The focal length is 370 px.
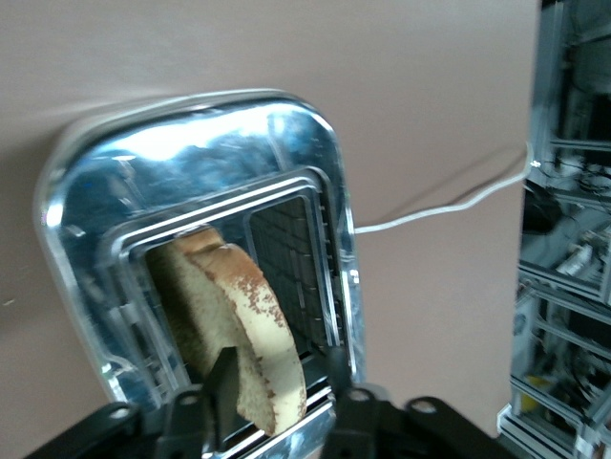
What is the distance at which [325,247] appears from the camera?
22.3 centimetres

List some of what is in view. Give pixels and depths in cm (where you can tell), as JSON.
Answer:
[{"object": "toaster", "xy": [192, 154], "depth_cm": 16.1}, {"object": "white cord", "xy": [430, 211]}]

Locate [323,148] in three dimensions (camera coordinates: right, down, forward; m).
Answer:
(0.008, -0.044, 0.197)

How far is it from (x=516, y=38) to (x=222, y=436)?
2.121 feet

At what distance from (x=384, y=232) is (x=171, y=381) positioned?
14.38 inches

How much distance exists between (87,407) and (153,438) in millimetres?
316

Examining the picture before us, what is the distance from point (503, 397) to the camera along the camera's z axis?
88.2 cm

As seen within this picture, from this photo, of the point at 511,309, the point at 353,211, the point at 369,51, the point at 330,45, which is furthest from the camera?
the point at 511,309

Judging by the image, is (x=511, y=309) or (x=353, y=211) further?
(x=511, y=309)

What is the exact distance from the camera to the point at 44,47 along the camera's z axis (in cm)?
26.4

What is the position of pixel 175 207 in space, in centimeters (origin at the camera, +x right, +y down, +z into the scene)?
(-5.8, -1.0, 16.3)

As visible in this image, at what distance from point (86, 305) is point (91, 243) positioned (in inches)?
1.13

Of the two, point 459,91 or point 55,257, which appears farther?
point 459,91

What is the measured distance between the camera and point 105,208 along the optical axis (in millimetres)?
149

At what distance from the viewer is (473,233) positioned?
2.033ft

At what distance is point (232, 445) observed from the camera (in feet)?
0.723

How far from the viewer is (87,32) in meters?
0.275

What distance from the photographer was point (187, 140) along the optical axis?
159 mm
